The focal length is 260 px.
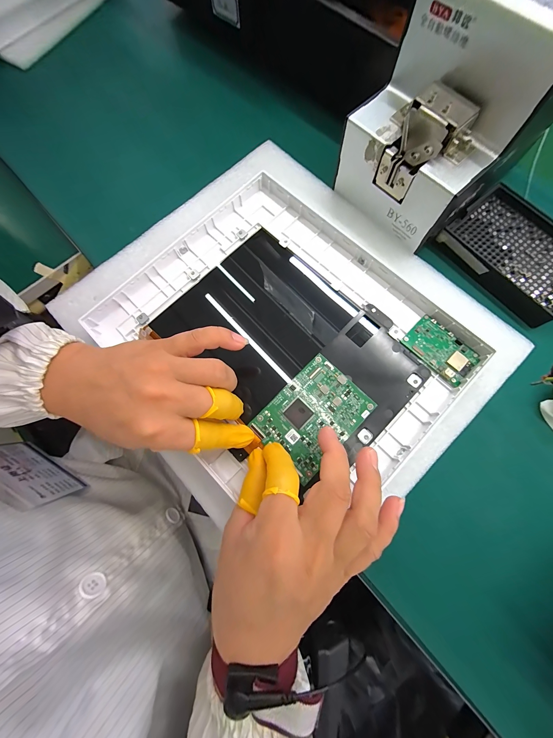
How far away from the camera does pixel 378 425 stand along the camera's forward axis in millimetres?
228

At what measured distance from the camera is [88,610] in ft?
0.661

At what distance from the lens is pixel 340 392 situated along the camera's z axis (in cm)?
23.0

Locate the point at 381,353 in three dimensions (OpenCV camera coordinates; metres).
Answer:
(0.099, -0.015, 0.243)

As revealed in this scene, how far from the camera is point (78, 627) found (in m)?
0.192

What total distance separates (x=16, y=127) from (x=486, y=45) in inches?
32.80

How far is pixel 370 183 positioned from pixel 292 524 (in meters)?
0.312

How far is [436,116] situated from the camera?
0.201 m

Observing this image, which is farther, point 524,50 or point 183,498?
point 183,498

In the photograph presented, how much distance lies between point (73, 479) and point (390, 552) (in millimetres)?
342

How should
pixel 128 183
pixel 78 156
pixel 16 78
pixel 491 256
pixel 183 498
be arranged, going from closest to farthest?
pixel 491 256
pixel 183 498
pixel 16 78
pixel 78 156
pixel 128 183

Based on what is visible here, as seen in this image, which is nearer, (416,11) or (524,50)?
(524,50)

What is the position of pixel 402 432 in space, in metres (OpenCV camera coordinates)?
(0.112, 0.057, 0.229)

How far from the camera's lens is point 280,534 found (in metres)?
0.149

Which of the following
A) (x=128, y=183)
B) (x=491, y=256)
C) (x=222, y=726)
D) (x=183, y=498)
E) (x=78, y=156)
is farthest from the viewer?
(x=128, y=183)

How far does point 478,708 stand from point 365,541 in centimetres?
18.3

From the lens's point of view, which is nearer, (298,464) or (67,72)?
(298,464)

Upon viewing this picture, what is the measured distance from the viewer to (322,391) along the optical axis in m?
0.231

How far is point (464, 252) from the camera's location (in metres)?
0.268

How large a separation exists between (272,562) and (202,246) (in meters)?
0.311

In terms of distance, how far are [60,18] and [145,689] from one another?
0.919m

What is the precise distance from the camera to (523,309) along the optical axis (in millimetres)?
258

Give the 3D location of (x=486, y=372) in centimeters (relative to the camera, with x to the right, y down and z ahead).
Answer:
(19.9, 0.3, 24.3)
